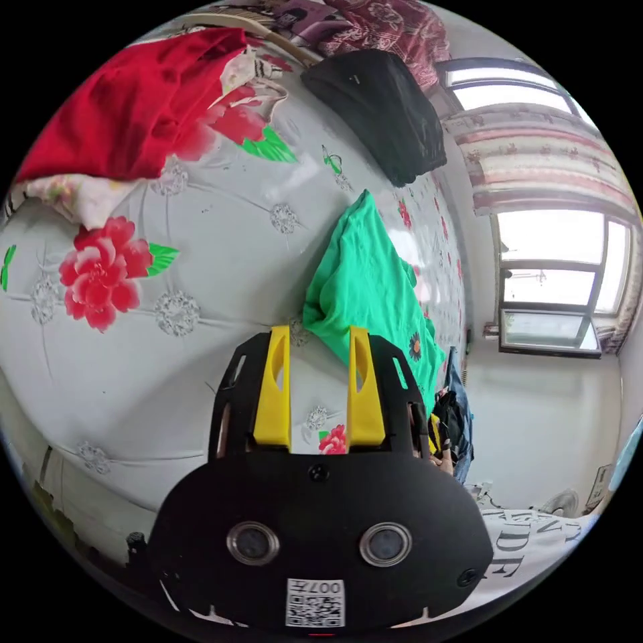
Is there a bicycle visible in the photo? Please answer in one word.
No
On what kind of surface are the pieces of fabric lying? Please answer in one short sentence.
They are lying on a pale, padded surface decorated with red flowers and green leaves.
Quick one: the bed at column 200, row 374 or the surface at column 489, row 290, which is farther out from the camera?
the surface at column 489, row 290
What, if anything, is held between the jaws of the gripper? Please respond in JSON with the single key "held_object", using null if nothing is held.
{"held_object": null}
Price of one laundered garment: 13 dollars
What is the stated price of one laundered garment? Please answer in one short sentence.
The stated price of one laundered garment is 13 dollars.
